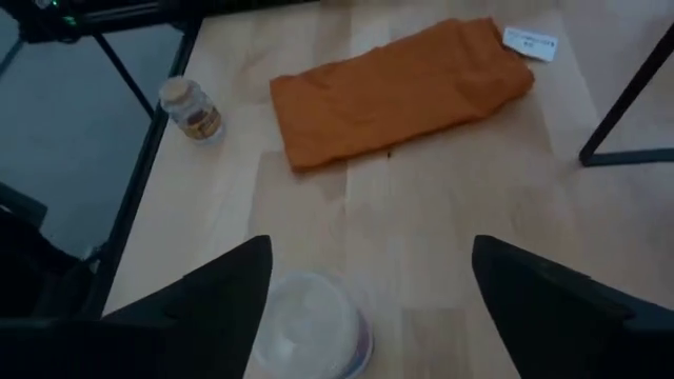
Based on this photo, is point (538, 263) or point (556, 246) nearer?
point (538, 263)

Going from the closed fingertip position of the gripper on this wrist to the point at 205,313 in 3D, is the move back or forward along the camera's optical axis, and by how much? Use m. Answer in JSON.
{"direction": "back", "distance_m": 0.044}

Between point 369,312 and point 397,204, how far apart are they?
3.51 inches

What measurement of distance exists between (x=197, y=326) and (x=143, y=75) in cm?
46.1

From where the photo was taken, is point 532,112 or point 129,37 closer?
point 532,112

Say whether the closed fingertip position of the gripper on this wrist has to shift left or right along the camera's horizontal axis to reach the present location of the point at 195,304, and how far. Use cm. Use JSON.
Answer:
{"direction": "left", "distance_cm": 3.7}

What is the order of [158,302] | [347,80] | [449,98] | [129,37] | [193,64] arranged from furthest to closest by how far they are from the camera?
1. [129,37]
2. [193,64]
3. [347,80]
4. [449,98]
5. [158,302]

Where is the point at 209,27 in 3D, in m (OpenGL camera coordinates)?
(-0.175, 0.219, -0.453)

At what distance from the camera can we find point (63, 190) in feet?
3.776

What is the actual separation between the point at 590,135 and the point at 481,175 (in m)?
0.097

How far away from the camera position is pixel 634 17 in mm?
333

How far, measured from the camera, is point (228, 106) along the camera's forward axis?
375 mm

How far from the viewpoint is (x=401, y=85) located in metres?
0.330

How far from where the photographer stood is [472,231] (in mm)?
263

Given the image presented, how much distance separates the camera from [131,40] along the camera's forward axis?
0.470 m

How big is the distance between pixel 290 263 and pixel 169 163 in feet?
0.584

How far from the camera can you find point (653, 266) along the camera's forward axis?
230 millimetres

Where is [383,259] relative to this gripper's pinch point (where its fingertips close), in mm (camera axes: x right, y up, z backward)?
(23, -34, -156)

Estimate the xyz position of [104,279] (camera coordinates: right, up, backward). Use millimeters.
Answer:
(-207, -77, -298)

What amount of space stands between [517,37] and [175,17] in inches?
17.11

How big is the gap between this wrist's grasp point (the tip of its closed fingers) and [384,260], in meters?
0.161

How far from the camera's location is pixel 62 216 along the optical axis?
1.090 meters

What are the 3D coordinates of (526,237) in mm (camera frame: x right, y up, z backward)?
(139, -34, -254)

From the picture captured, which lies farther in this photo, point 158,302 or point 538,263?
point 538,263

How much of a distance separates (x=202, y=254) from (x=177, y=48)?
298 millimetres

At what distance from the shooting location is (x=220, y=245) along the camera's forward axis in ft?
0.969

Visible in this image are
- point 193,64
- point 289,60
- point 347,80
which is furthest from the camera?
point 193,64
